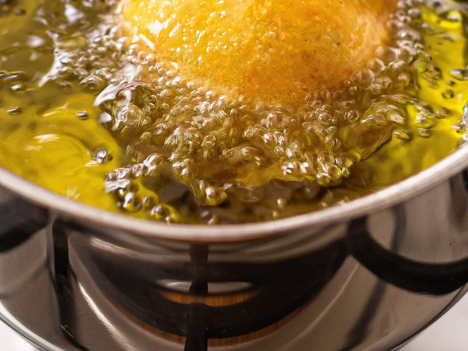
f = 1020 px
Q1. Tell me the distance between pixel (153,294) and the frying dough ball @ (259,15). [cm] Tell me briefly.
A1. The frying dough ball @ (259,15) lies at a distance from pixel (153,294) of about 10.0 cm.

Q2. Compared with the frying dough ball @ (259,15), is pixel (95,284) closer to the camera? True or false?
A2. true

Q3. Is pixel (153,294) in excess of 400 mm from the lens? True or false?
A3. false

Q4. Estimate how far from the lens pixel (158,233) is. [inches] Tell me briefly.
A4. Measured from the camera, pixel (158,233) is 9.1 in away.

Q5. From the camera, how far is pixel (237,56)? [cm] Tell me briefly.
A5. Looking through the camera, pixel (237,56) is about 30.7 cm away.

